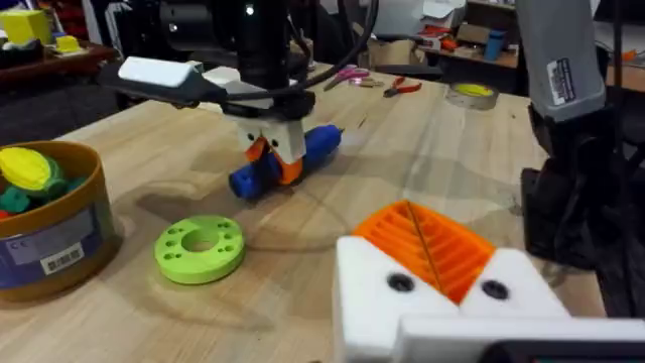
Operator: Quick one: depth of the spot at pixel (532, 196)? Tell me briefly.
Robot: Around 478 millimetres.
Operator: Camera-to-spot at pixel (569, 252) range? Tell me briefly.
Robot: 405 millimetres or so.
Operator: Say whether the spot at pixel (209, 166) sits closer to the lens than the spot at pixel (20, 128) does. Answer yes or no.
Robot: yes
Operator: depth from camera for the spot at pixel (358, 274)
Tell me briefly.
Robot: Somewhere near 116 millimetres.
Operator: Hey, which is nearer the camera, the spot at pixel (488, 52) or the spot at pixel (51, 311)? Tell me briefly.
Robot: The spot at pixel (51, 311) is closer to the camera.
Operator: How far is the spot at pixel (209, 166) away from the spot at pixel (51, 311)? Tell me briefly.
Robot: The distance is about 265 millimetres.
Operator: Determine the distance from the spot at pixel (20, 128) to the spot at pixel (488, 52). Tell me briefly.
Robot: Best guess: 3046 millimetres.
